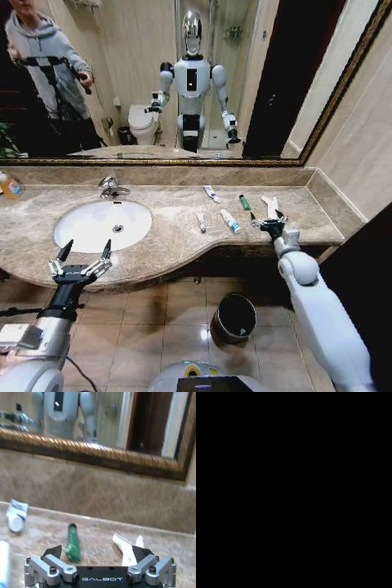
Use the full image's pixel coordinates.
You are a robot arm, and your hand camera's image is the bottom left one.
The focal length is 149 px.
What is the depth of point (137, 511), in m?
0.488
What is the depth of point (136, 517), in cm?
49.2
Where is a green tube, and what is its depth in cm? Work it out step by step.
Pixel: (72, 544)
Opposite edges: (70, 523), (73, 562)
Apparent span = sqrt((73 - 70)^2 + (562 - 523)^2) = 39 px
Physical span: about 9.4 cm
Depth = focal length * physical span / apparent span = 149 * 9.4 / 39 = 35.9 cm
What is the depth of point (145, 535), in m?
0.453
